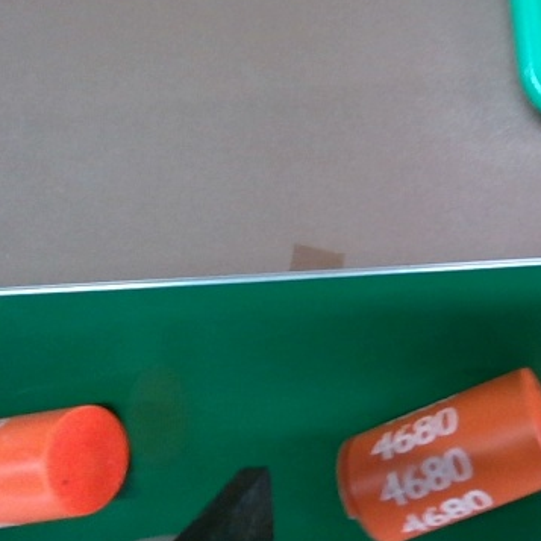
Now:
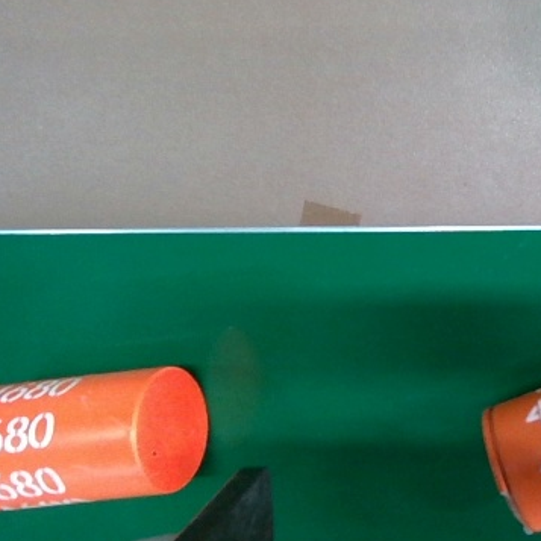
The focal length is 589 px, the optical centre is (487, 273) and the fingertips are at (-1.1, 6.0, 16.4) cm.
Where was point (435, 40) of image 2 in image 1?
[402, 92]
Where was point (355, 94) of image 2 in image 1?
[333, 146]
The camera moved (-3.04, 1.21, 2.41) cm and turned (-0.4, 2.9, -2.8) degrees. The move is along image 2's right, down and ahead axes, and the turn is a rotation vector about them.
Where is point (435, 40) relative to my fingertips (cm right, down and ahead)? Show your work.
In image 1: (402, 92)
Lens distortion: small
With the camera's turn undone = (402, 92) rotated by (0.4, -2.9, 2.8) degrees = (380, 81)
Shift in x = 380 - 435 = -55 px
Pixels from centre = 380 - 487 = -107 px
Depth = (focal length * move right - pixels from centre * move ahead) / shift = (589 * (-3.04) - (-107) * 2.41) / (-55) = (-1790.56 - (-257.87)) / (-55) = -1532.69 / (-55) = 27.9 cm
Right of the camera = (x - centre x) * depth / focal length = (435 - 487) * 27.9 / 589 = -2.5 cm
Down from the camera = (y - centre y) * depth / focal length = (40 - 273) * 27.9 / 589 = -11.0 cm
Offset = (right, down, depth) - fingertips = (-2.5, -11.0, 27.9) - (-1.1, 6.0, 16.4) = (-1.4, -17.0, 11.5) cm
Is that point where the fingertips would close? no
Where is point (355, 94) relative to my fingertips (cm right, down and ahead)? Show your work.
In image 1: (333, 146)
Lens distortion: small
With the camera's turn undone = (333, 146) rotated by (0.4, -2.9, 2.8) degrees = (307, 132)
Shift in x = 307 - 355 = -48 px
Pixels from centre = 307 - 487 = -180 px
Depth = (focal length * move right - pixels from centre * move ahead) / shift = (589 * (-3.04) - (-180) * 2.41) / (-48) = (-1790.56 - (-433.8)) / (-48) = -1356.76 / (-48) = 28.3 cm
Right of the camera = (x - centre x) * depth / focal length = (355 - 487) * 28.3 / 589 = -6.3 cm
Down from the camera = (y - centre y) * depth / focal length = (94 - 273) * 28.3 / 589 = -8.6 cm
Offset = (right, down, depth) - fingertips = (-6.3, -8.6, 28.3) - (-1.1, 6.0, 16.4) = (-5.2, -14.6, 11.9) cm
Is that point where the fingertips would close? no
